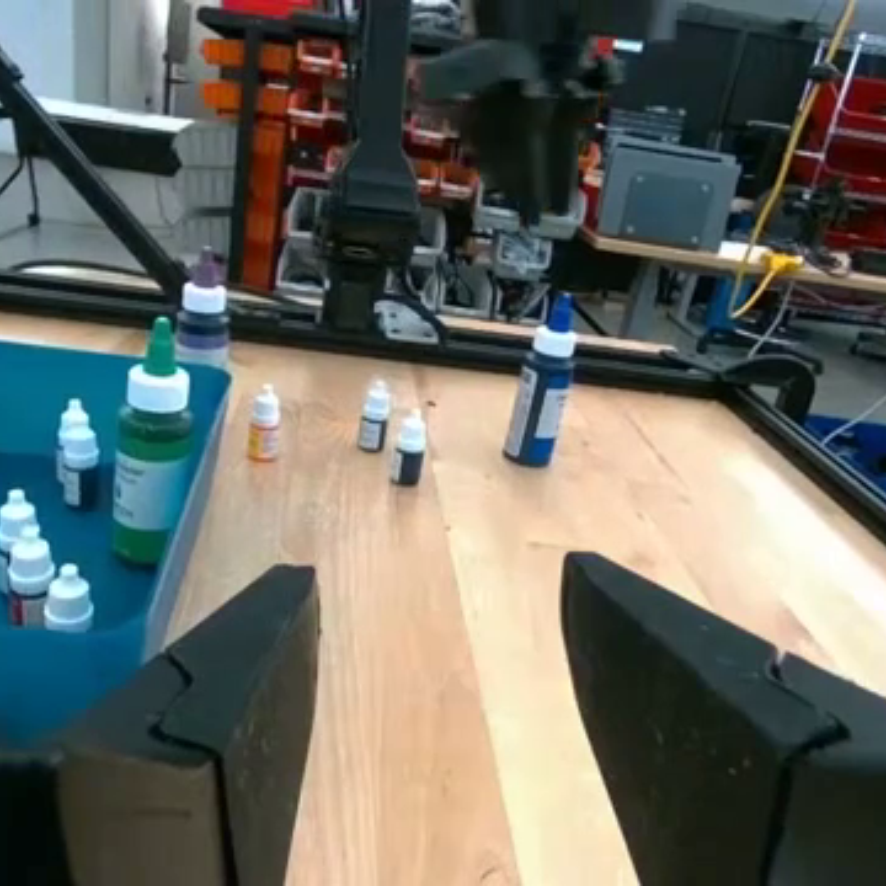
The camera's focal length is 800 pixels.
(1) Coming at the taller green bottle seen at 156,419 from the side opposite the taller blue bottle seen at 550,360: is that the right or left in the camera image?
A) left
B) right
Solution: A
(2) To set a sponge in the opposite half of the image from the taller green bottle seen at 156,419, should the robot put it in the right or left half?
A) right
B) left
Solution: A
(3) A laser rangefinder at the camera fires one pulse that strikes both the taller green bottle seen at 156,419 and the taller blue bottle seen at 550,360. Does the reflection off the taller green bottle seen at 156,419 come back later?
A) yes
B) no
Solution: B
